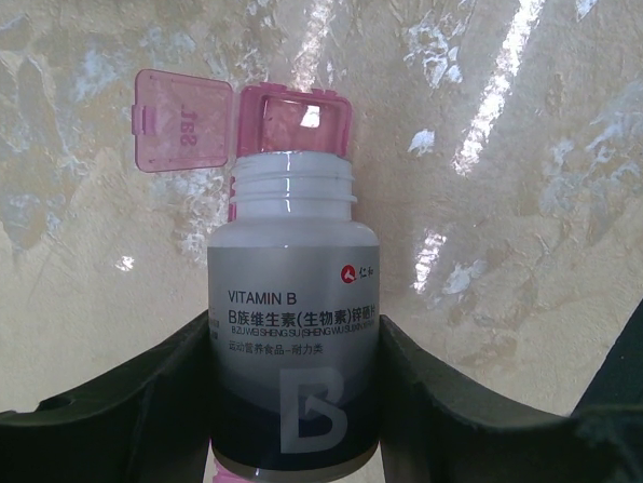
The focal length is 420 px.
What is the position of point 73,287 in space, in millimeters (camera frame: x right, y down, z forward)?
(-118, 22, 198)

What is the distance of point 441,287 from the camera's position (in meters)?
0.179

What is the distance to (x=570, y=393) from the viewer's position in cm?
18.7

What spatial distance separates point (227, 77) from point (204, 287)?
0.090 metres

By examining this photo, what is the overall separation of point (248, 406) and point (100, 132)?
0.433ft

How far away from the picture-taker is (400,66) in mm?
155

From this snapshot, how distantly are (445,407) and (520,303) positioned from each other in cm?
12.8

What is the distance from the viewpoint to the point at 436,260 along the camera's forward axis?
17.5 cm

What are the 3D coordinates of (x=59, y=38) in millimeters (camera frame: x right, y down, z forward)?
(-102, -79, 164)

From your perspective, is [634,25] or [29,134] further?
[29,134]

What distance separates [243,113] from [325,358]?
0.088 m

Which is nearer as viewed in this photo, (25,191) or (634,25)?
(634,25)

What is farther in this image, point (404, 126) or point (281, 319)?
point (404, 126)

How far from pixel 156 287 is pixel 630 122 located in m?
0.203

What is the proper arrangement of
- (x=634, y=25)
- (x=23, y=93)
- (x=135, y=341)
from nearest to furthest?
(x=634, y=25), (x=23, y=93), (x=135, y=341)

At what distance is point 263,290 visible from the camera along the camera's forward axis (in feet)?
0.344

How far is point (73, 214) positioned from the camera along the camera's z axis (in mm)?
186

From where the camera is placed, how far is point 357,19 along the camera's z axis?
15.2 cm

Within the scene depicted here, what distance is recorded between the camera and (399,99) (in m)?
0.158

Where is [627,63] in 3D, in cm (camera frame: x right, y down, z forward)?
(10.7, -6.2, 14.7)

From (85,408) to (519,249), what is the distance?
0.160 meters

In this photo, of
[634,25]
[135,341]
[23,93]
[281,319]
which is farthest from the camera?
[135,341]

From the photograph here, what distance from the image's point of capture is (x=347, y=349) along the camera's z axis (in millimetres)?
109
